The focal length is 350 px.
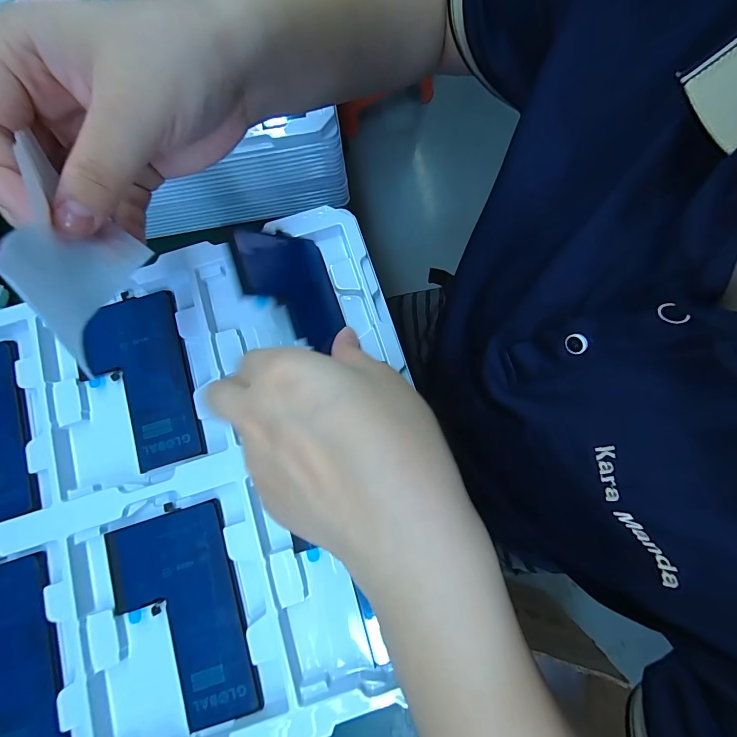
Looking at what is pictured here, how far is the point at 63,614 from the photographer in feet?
0.631

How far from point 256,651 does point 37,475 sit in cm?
16.3

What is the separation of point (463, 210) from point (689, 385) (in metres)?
1.271

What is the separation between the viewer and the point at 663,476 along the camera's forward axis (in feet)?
0.529

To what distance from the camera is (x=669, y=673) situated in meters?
0.162

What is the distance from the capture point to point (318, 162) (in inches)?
13.37

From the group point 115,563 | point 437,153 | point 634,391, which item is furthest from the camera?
point 437,153

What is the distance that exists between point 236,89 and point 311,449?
169 millimetres

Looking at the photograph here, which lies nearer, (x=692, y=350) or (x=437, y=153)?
(x=692, y=350)

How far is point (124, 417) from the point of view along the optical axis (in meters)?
0.217

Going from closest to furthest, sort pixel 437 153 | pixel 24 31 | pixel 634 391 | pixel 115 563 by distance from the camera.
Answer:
pixel 24 31 < pixel 634 391 < pixel 115 563 < pixel 437 153

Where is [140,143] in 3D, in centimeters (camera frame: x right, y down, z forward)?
(-9.4, -9.2, 14.5)

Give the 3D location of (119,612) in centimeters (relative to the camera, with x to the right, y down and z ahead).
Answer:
(-13.6, 13.4, 19.4)

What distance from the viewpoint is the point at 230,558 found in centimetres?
19.7

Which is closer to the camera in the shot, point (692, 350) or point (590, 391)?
point (692, 350)

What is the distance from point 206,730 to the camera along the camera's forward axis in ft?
0.602

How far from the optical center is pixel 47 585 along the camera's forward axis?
197 millimetres

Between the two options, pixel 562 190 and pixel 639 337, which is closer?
pixel 639 337

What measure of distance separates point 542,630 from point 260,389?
904 millimetres

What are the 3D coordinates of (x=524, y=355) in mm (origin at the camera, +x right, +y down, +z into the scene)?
(102, -8, 232)

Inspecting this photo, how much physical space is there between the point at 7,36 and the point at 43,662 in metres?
0.287

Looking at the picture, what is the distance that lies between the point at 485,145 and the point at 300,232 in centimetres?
130.0

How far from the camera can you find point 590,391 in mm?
196
